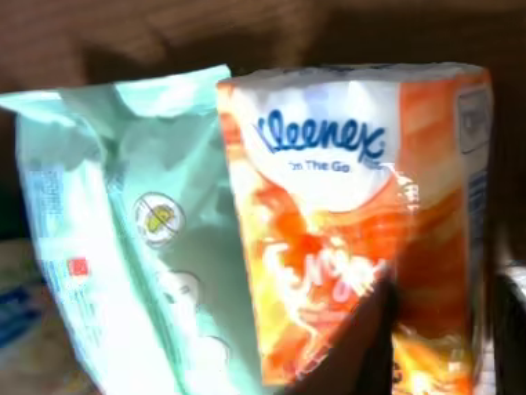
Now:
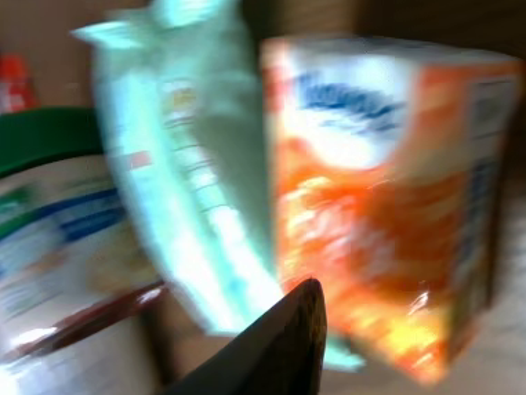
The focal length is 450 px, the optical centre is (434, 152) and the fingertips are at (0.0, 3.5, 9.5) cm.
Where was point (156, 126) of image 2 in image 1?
[114, 235]
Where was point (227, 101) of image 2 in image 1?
[209, 210]
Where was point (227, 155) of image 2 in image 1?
[210, 275]
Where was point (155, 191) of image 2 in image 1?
[102, 306]
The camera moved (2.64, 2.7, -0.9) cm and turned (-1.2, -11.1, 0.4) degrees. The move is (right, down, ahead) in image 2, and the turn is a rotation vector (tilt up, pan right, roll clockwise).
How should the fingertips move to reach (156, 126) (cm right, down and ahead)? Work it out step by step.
Match in image 1: (114, 235)
Lens distortion: small
With the camera's turn undone = (114, 235) rotated by (1.2, 11.1, -0.4) degrees = (232, 219)
Parallax in y = 219 − 126 = 93 px
Pixels from centre = 219 − 152 = 67 px
Depth = (focal length × move down − pixels from centre × move ahead) ÷ parallax = (450 × 2.7 − 67 × (-0.9)) ÷ 93 = (1215 − (-60.3)) ÷ 93 = 1275.3 ÷ 93 = 13.7 cm
Right of the camera = (x − centre x) × depth ÷ focal length = (156 − 434) × 13.7 ÷ 450 = -8.5 cm
Down from the camera = (y − centre y) × depth ÷ focal length = (126 − 152) × 13.7 ÷ 450 = -0.8 cm
Offset = (right, down, depth) − fingertips = (-8.5, -0.8, 13.7) − (0.0, 3.5, 9.5) = (-8.5, -4.3, 4.2) cm
Would closing now pinch that exact spot? no
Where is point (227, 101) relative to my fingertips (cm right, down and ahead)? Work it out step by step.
Match in image 1: (209, 210)
Lens distortion: small
With the camera's turn undone = (209, 210) rotated by (1.2, 11.1, -0.4) degrees = (310, 198)
Parallax in y = 198 − 101 = 97 px
Pixels from centre = 198 − 152 = 46 px
Depth = (focal length × move down − pixels from centre × move ahead) ÷ parallax = (450 × 2.7 − 46 × (-0.9)) ÷ 97 = (1215 − (-41.4)) ÷ 97 = 1256.4 ÷ 97 = 13.0 cm
Right of the camera = (x − centre x) × depth ÷ focal length = (227 − 434) × 13.0 ÷ 450 = -6.0 cm
Down from the camera = (y − centre y) × depth ÷ focal length = (101 − 152) × 13.0 ÷ 450 = -1.5 cm
Offset = (right, down, depth) − fingertips = (-6.0, -1.5, 13.0) − (0.0, 3.5, 9.5) = (-6.0, -5.0, 3.5) cm
Would closing now pinch that exact spot? no
